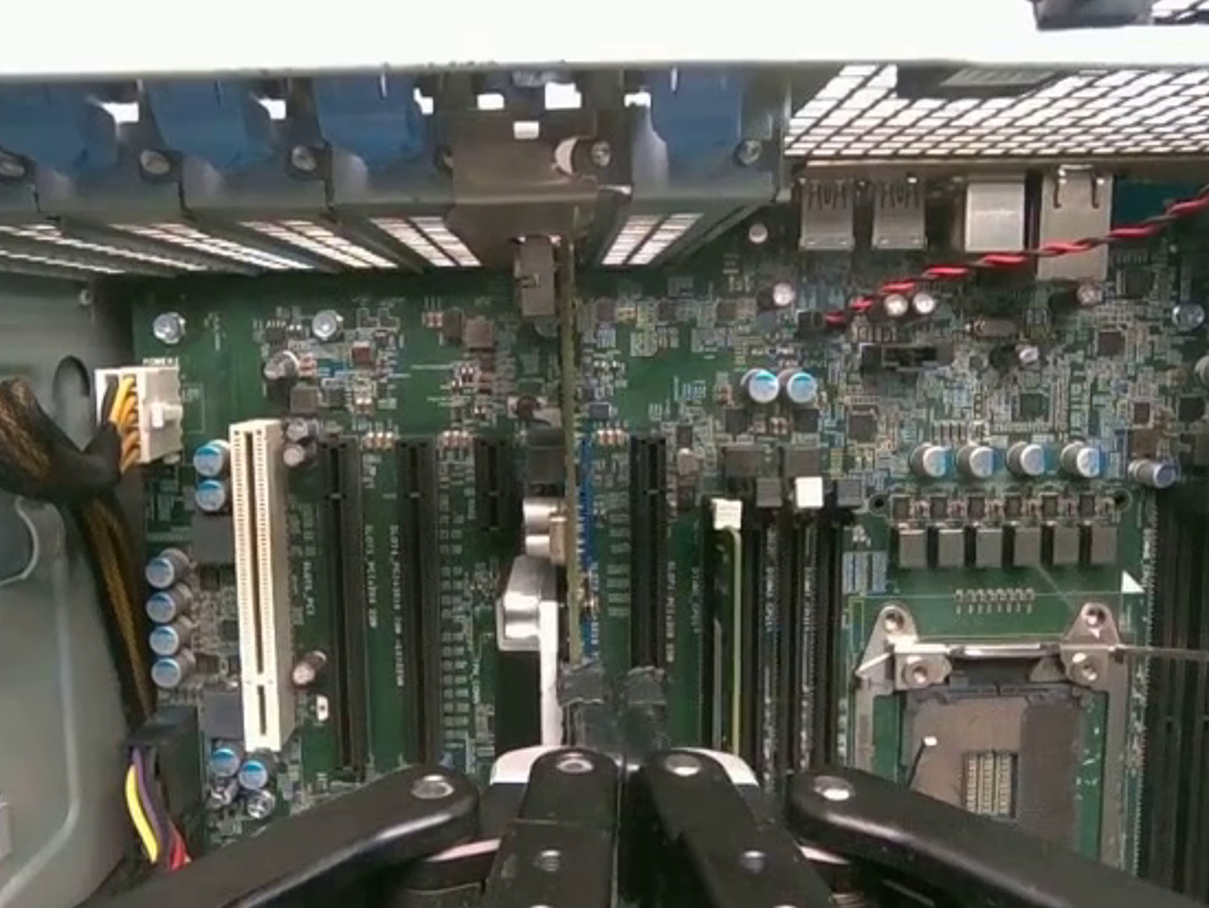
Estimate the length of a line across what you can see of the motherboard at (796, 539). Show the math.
Real size ≈ 27.5 cm
Edges: (149, 549), (1158, 534)
Size in the image = √((1158 − 149)² + (549 − 534)²) = 1009 px
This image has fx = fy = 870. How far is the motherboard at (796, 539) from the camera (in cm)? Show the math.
Distance from the camera = focal length × real size / size in the image = 870 × 27.5 / 1009 = 23.7 cm
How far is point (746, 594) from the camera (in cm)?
23.1
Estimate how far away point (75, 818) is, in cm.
21.1
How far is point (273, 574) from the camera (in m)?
0.22
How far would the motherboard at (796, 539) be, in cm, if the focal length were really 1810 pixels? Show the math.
Distance from the camera = focal length × real size / size in the image = 1810 × 27.5 / 1009 = 49.3 cm
